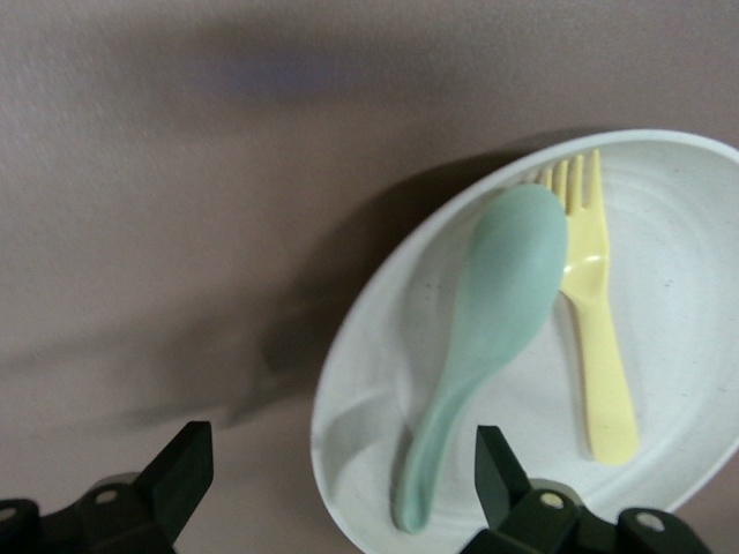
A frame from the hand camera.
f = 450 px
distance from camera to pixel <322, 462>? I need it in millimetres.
160 mm
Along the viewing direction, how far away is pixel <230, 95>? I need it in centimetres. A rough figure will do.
13 cm
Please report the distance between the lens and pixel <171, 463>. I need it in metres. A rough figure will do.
0.12 m
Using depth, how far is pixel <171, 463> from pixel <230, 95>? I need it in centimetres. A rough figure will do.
11 cm
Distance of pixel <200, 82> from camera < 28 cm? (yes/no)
yes
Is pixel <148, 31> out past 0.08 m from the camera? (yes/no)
yes
